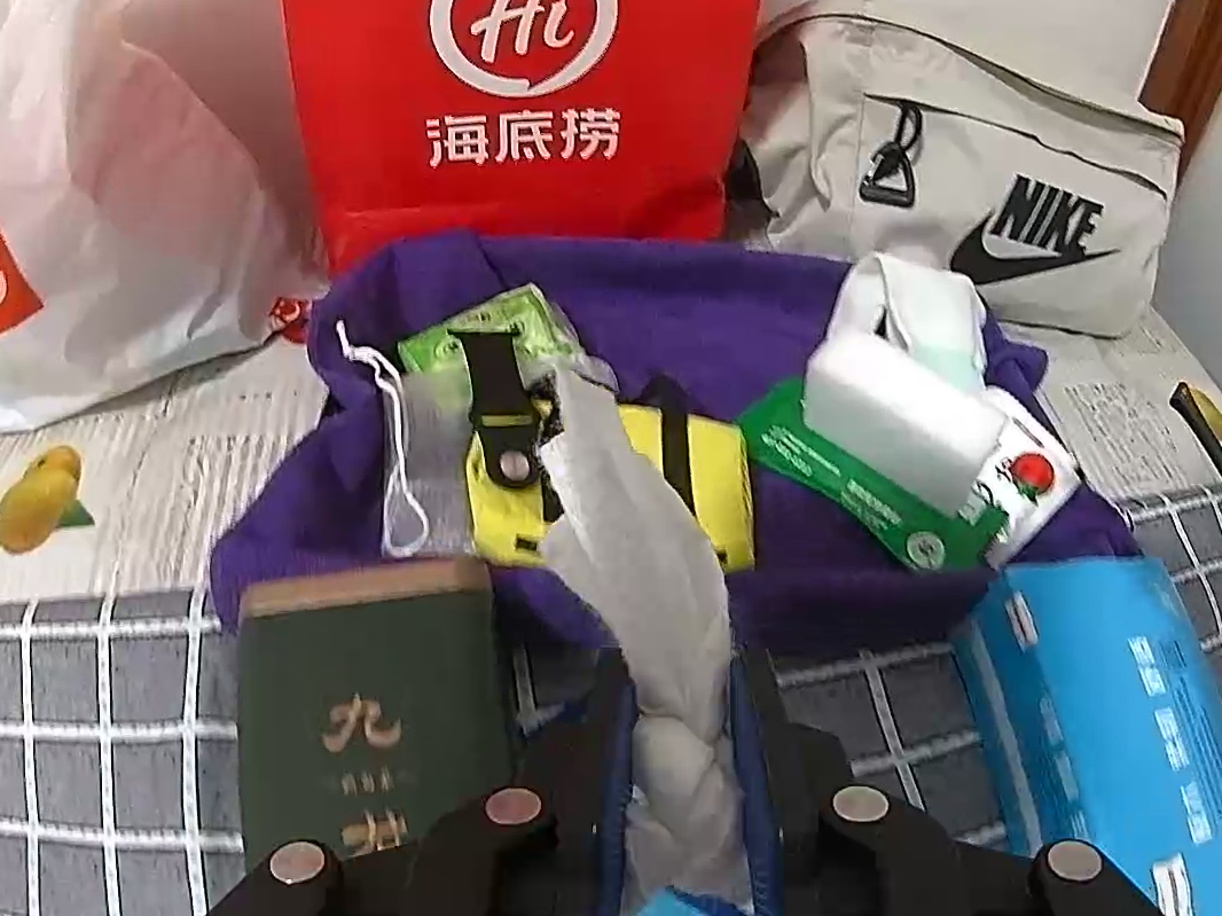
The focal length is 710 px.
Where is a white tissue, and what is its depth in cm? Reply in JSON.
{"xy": [874, 401], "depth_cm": 26.6}
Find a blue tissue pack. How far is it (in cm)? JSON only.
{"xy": [1090, 680], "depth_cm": 20.2}
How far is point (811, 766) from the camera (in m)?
0.088
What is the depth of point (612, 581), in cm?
10.8
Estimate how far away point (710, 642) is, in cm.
12.0
